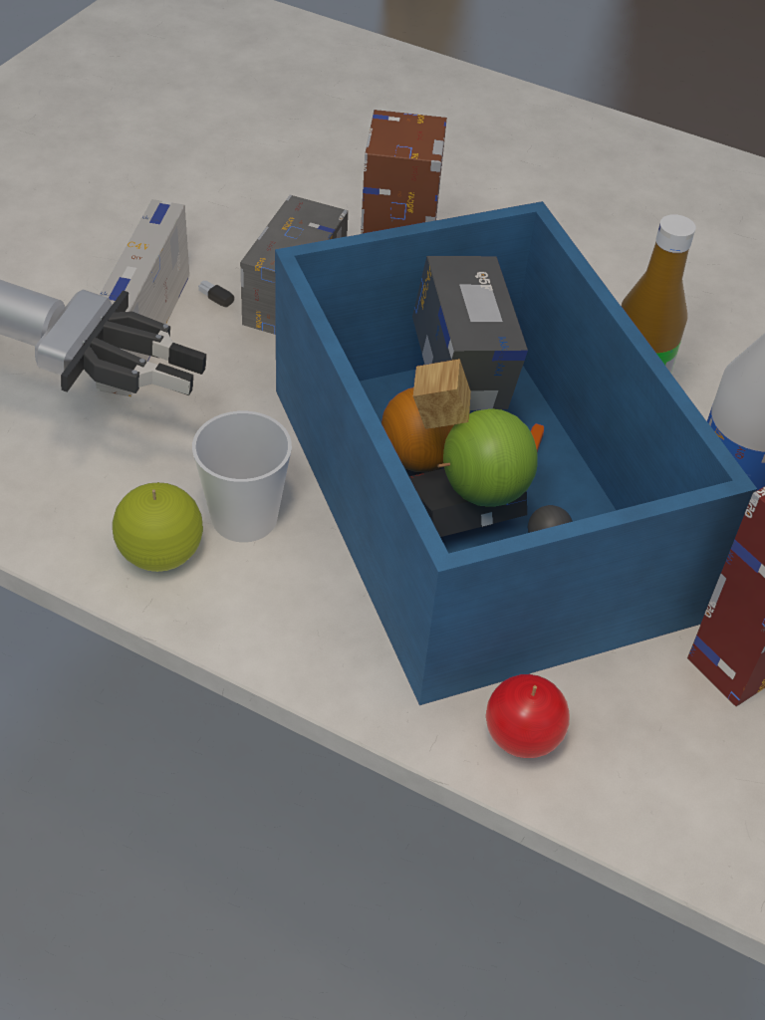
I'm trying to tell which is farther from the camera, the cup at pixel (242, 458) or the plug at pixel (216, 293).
The plug.

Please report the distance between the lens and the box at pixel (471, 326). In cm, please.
111.5 cm.

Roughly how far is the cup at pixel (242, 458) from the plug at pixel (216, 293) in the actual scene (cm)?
26.8 cm.

